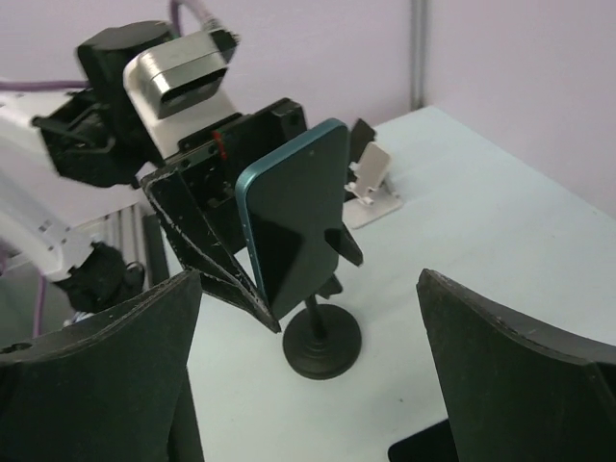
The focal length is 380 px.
camera depth of the surface at column 9, row 181 (metres): 0.457
less depth (the surface at column 123, row 349 vs the surface at column 555, row 296): surface at column 123, row 349
straight-line distance the surface at column 9, row 181 to the surface at column 265, row 239 (metres): 0.435
spatial distance the surface at column 123, row 349 to the surface at column 255, row 409 (metres): 0.448
the surface at column 265, row 239 distance from viewpoint (metres): 0.204
farther one between the surface at column 70, row 123 and the surface at column 500, row 441: surface at column 70, row 123
